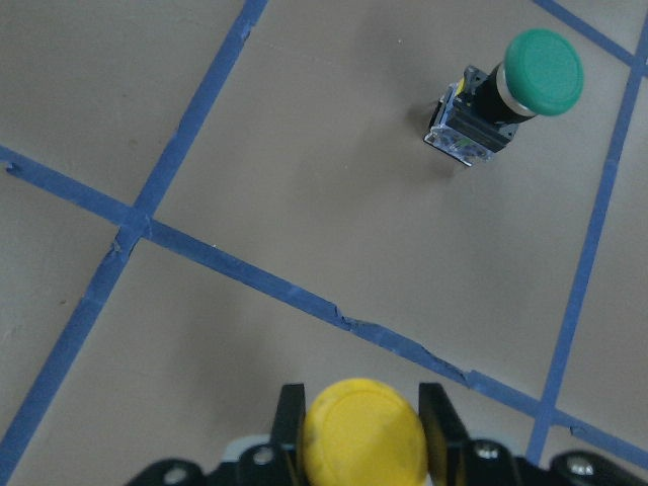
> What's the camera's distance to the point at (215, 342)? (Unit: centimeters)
22.1 cm or so.
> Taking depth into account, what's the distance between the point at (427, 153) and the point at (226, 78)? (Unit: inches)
It's about 4.5 in.
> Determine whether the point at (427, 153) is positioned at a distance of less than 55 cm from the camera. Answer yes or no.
Yes.
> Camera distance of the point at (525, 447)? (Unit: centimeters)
The depth is 25.6 cm.
